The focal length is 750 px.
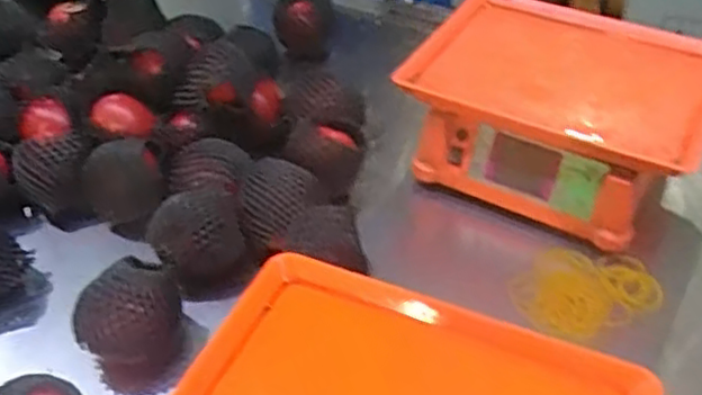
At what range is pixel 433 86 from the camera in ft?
2.61

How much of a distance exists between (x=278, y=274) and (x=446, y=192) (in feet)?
1.04

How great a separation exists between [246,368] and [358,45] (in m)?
0.69

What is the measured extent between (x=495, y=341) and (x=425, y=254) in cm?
31.0

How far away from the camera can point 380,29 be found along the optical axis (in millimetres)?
1135

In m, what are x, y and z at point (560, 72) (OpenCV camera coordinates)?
(0.232, -0.138, 0.835)

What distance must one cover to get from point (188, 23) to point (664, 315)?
0.66m

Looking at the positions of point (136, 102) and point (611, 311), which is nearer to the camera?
point (611, 311)

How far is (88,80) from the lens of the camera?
34.69 inches

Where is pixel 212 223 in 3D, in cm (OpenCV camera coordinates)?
(-13.5, 2.5, 73.3)

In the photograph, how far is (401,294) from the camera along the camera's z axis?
1.831ft

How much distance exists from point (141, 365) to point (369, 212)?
12.14 inches

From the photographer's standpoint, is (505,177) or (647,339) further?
(505,177)

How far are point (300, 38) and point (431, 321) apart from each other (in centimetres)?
64.7

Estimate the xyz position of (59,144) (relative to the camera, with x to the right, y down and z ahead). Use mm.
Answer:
(-312, -56, 806)

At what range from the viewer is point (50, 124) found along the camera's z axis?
2.787 feet

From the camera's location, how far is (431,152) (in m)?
0.82

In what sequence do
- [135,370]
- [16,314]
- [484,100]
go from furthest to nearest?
[484,100], [16,314], [135,370]

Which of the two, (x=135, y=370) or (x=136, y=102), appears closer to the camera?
(x=135, y=370)

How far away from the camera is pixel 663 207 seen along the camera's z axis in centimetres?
82.1

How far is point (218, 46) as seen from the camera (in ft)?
2.90

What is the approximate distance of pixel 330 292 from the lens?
56.4 cm

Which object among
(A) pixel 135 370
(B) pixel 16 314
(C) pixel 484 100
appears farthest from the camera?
(C) pixel 484 100
